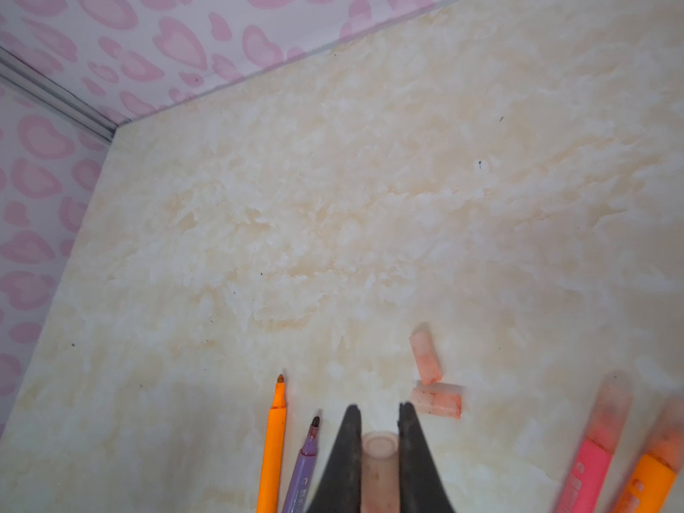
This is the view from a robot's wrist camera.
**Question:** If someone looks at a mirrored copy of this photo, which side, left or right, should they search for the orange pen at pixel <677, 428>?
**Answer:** left

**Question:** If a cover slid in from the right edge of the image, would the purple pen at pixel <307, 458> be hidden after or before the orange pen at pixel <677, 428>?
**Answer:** after

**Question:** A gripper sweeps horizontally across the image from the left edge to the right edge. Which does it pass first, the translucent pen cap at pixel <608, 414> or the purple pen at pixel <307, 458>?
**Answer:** the purple pen

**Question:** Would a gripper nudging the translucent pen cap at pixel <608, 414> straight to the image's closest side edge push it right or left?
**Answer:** right

